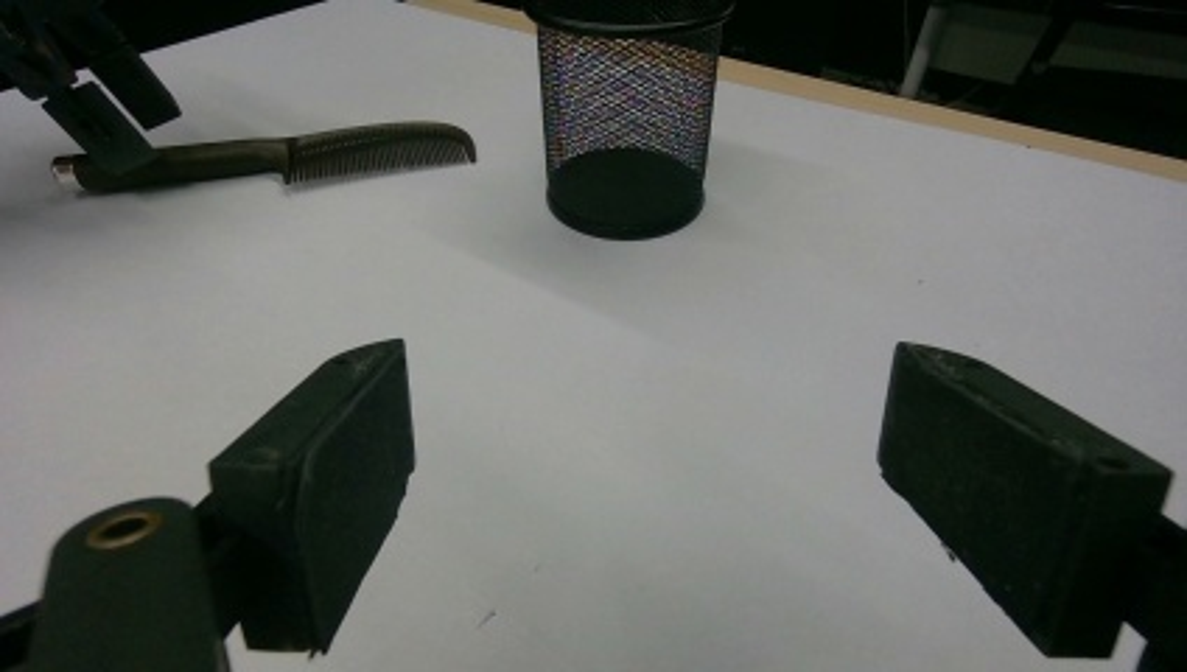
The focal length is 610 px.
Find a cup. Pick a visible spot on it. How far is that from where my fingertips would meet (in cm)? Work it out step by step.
Where the fingertips would meet: at (640, 370), depth ≈ 11.2 cm
Cup: at (628, 49), depth ≈ 23.3 cm
Forward = object depth − fingertip depth = 23.3 − 11.2 = 12.1 cm
Right of the fingertips ≈ 0.5 cm
Down from the fingertips ≈ -11.6 cm
Total distance = √(forward² + right² + down²) = √(12.1² + 0.5² + (-11.6)²) = 16.8 cm
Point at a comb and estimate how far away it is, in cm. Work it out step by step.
Location: (412, 147)
Opposite edges: (63, 181), (470, 140)
Span in pixels = √((470 − 63)² + (181 − 140)²) = 409 px
True span ≈ 21.5 cm
Depth = focal length × true span ÷ span in pixels = 610 × 21.5 ÷ 409 = 32.1 cm
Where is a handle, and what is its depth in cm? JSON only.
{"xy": [186, 163], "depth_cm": 33.0}
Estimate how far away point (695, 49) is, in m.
0.241
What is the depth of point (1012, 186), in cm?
32.9
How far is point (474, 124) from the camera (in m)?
0.389
